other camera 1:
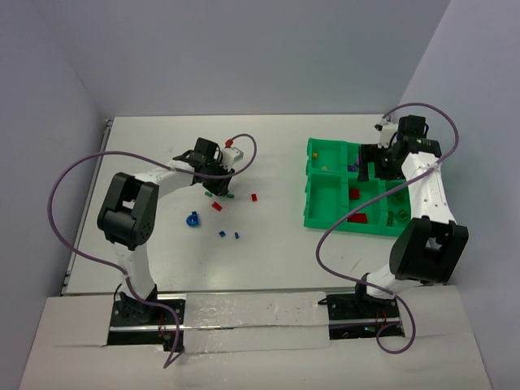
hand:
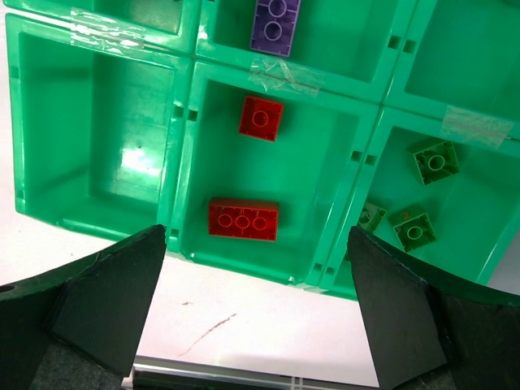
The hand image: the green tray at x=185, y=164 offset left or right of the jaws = left: 5.1 cm
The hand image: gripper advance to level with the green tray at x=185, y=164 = 7.5 cm
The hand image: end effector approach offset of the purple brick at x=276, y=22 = 16.6 cm
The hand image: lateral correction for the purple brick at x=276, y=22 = right: 1.1 cm
